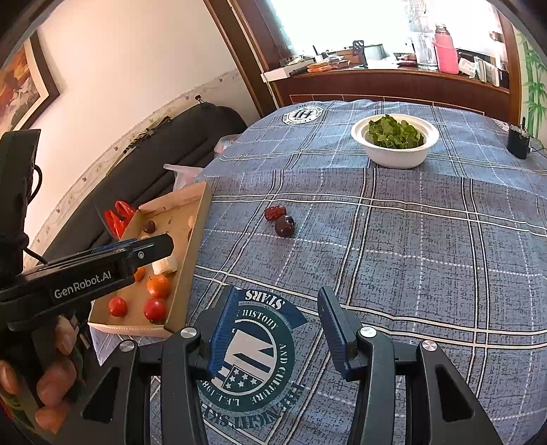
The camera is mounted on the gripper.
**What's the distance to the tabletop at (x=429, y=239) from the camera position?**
Roughly 200 millimetres.

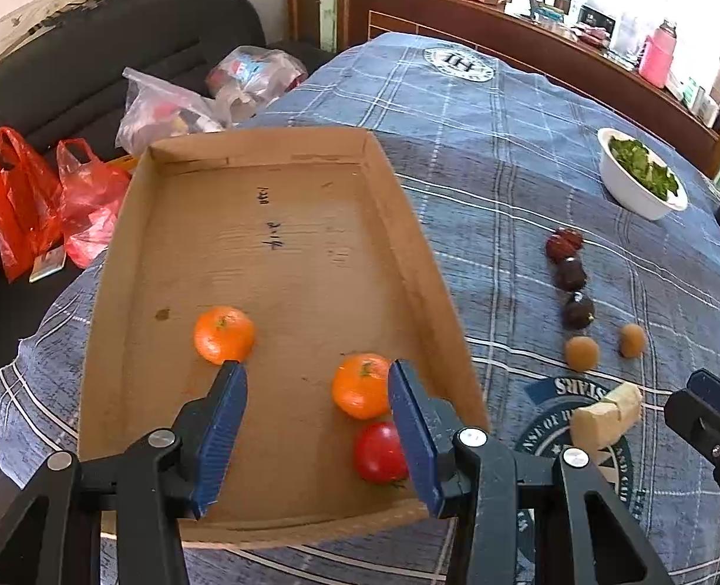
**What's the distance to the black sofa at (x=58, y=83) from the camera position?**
Roughly 567 millimetres.

